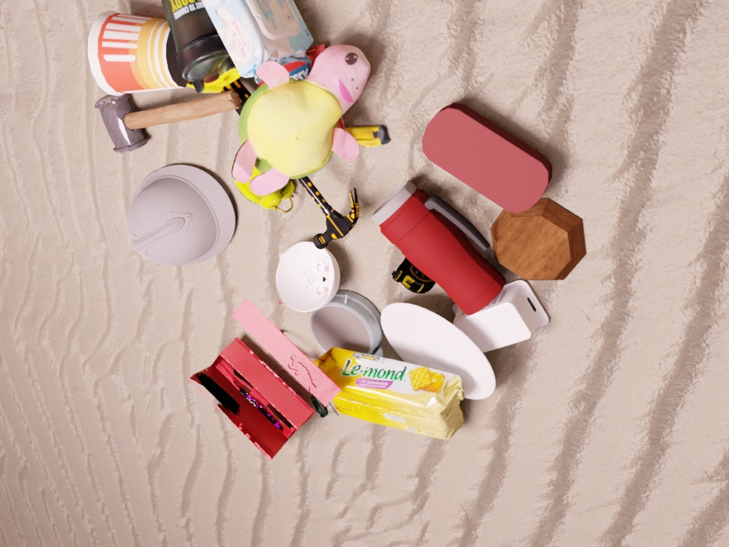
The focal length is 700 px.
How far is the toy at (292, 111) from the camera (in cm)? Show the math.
Opposite edges: (268, 60), (268, 195)
True size ~ 17.9 cm
Size in pixels = 195 - 60 = 135 px
Depth = focal length * true size / size in pixels = 700 * 17.9 / 135 = 92.8 cm
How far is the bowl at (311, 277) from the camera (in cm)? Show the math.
Opposite edges: (307, 241), (307, 313)
True size ~ 11.8 cm
Size in pixels = 313 - 241 = 72 px
Depth = focal length * true size / size in pixels = 700 * 11.8 / 72 = 114.7 cm
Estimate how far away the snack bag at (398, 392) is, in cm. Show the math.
Opposite edges: (314, 362), (463, 397)
True size ~ 25.3 cm
Size in pixels = sqrt((463 - 314)**2 + (397 - 362)**2) = 153 px
Depth = focal length * true size / size in pixels = 700 * 25.3 / 153 = 115.8 cm
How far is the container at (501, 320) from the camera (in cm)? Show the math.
Opposite edges: (461, 330), (538, 298)
True size ~ 12.3 cm
Size in pixels = sqrt((538 - 461)**2 + (330 - 298)**2) = 83 px
Depth = focal length * true size / size in pixels = 700 * 12.3 / 83 = 103.7 cm
